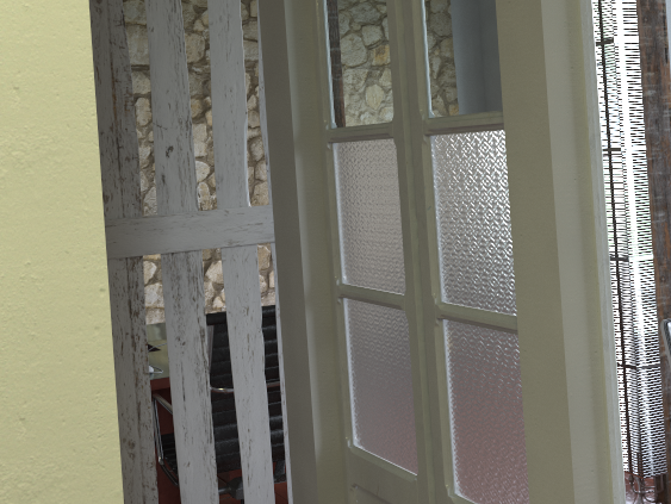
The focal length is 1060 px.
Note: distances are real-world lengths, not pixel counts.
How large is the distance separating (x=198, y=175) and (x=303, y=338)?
3.42 metres

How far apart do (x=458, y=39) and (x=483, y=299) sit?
58 cm

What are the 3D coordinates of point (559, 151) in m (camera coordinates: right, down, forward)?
(0.41, -0.18, 1.96)

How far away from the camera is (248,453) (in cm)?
338

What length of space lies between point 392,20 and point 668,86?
70.6 inches

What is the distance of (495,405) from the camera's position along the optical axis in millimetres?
2370

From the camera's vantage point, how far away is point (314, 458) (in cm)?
302

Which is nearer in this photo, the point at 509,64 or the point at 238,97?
the point at 509,64

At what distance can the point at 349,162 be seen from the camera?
9.33 feet

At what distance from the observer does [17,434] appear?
66 cm

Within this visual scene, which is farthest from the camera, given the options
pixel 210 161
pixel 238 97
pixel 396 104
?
pixel 210 161

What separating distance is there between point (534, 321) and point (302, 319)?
1.06 metres

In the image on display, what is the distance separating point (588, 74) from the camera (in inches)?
77.4

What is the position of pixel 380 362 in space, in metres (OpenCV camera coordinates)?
(0.12, 0.29, 2.81)

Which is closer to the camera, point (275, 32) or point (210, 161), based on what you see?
point (275, 32)

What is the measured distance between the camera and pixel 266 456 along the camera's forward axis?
3412 millimetres

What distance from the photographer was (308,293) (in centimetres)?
297

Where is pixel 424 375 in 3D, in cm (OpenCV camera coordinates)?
(21, 30, 262)

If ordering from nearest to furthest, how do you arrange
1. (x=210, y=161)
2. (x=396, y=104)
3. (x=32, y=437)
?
(x=32, y=437)
(x=396, y=104)
(x=210, y=161)

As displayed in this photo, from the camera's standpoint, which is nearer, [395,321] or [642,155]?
[395,321]

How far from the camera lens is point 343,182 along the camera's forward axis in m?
2.89

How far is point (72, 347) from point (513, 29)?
150 cm

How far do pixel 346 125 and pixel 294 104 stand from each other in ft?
0.58
